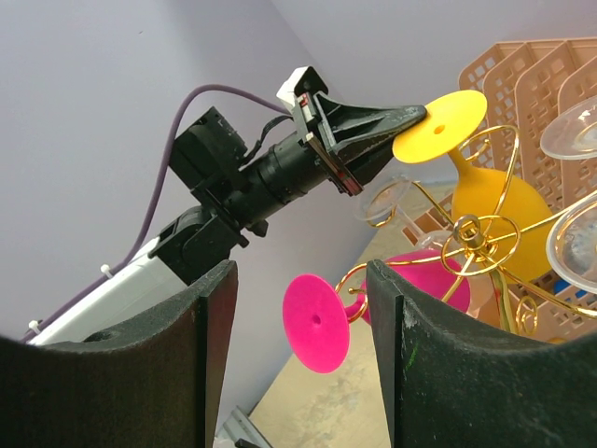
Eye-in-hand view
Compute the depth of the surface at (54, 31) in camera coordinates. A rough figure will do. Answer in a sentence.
The surface at (54, 31) has a depth from the camera of 26 in.
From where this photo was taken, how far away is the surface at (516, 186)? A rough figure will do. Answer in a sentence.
The distance between the lens and the surface at (516, 186) is 12 in.
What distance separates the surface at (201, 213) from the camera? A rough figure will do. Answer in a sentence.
From the viewpoint of this photo, the surface at (201, 213) is 15 in away.
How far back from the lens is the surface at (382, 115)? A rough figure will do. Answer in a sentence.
In this image, the depth of the surface at (382, 115) is roughly 13 in.
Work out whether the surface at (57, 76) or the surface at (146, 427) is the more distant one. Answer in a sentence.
When the surface at (57, 76) and the surface at (146, 427) are compared by camera distance, the farther is the surface at (57, 76).
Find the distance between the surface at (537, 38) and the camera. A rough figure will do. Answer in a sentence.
The distance from the camera to the surface at (537, 38) is 23 in.
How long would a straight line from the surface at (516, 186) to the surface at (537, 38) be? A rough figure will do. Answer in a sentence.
The estimated distance from the surface at (537, 38) to the surface at (516, 186) is 17 in.
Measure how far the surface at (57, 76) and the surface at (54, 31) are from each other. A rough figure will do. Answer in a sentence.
Measured in 3D, the distance from the surface at (57, 76) to the surface at (54, 31) is 3 in.
